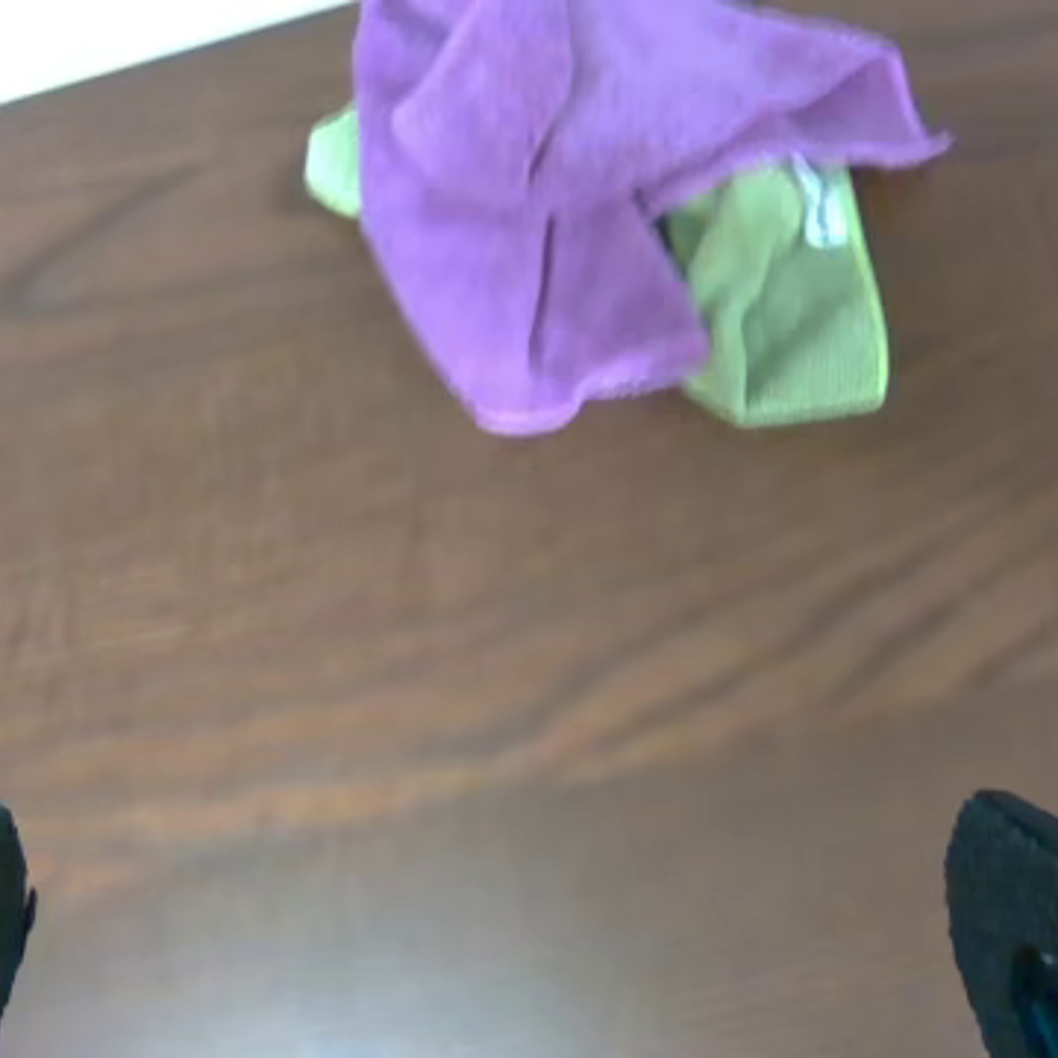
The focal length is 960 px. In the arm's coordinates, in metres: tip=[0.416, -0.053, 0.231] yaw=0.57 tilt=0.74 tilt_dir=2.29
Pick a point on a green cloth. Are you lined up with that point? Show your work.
Green cloth: pixel (765, 236)
Spot straight below the gripper: (567, 837)
Offset right in the picture ≈ 0.075 m
Offset up in the picture ≈ 0.198 m
Picture right, in the arm's axes = (cos(yaw), sin(yaw)) = (cos(0.57), sin(0.57)) = (0.842, 0.540)
Picture up, in the arm's axes = (-sin(yaw), cos(yaw)) = (-0.540, 0.842)
Move = offset right × picture right + offset up × picture up = 0.075 × (0.842, 0.540) + 0.198 × (-0.540, 0.842) = (-0.044, 0.207) m
New position = tip + move = (0.416, -0.053) + (-0.044, 0.207) = (0.372, 0.154) m
Length of the move = √((-0.044)² + 0.207²) = 0.212 m
Lined up (within 0.02 m)? 0.212 ≥ 0.02, so no
